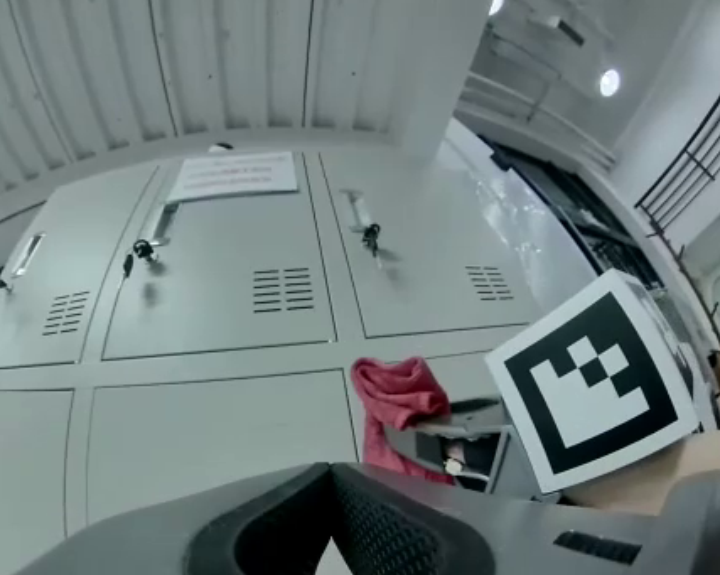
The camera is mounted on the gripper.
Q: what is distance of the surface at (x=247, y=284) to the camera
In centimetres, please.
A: 27.8 centimetres
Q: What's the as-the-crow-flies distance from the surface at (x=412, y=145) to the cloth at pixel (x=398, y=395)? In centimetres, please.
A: 150.5 centimetres
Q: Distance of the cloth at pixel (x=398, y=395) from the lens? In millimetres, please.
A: 164 millimetres
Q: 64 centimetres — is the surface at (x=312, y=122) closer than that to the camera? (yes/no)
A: No
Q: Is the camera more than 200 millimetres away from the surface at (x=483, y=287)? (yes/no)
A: Yes
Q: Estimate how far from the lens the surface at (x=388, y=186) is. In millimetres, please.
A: 470 millimetres
